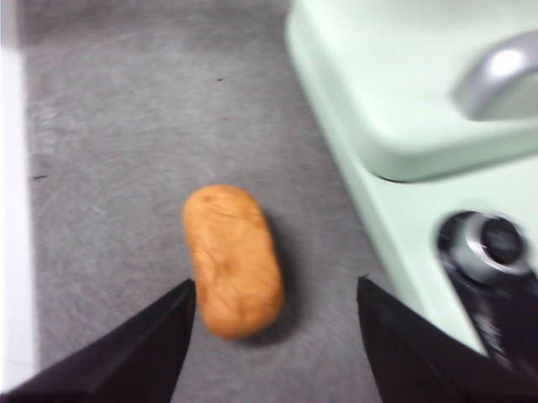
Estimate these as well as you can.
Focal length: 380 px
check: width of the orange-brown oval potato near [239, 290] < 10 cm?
yes
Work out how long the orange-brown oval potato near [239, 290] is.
8.9 cm
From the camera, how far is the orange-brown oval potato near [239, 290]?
20.0 cm
